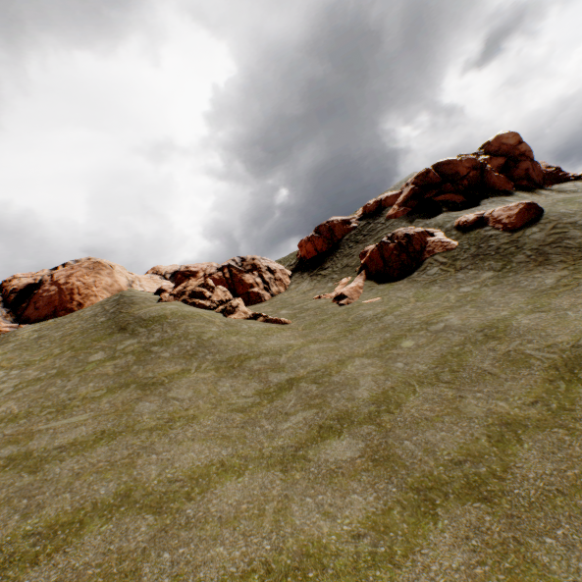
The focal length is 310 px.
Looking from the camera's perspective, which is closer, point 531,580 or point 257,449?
point 531,580

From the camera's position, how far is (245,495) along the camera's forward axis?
24.6 feet

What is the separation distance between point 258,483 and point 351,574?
9.71 ft

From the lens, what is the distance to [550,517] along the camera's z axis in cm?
597

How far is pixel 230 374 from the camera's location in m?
13.8

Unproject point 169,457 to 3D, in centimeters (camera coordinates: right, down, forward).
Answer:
(-346, 474, 892)

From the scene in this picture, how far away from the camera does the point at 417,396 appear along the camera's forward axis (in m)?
10.3

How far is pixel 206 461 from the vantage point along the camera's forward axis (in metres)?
8.72

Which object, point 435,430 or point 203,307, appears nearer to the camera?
point 435,430

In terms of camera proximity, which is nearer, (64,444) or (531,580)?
(531,580)

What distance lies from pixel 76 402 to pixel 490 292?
64.6 ft

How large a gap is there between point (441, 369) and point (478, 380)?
1.29m

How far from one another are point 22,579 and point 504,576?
28.9 ft

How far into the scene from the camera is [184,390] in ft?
41.7

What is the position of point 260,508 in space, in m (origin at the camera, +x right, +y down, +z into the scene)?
(-0.68, 4.88, 7.07)

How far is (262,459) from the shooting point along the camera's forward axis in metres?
8.72

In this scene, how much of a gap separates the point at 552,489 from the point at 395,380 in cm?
525

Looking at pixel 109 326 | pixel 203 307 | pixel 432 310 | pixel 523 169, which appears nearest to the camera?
pixel 432 310

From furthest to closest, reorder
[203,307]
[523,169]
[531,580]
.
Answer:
[523,169], [203,307], [531,580]

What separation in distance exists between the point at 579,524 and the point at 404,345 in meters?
8.24

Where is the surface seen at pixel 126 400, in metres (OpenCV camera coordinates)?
(-6.40, 4.27, 12.14)

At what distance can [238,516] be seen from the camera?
691cm

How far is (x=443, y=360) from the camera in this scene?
11815 millimetres
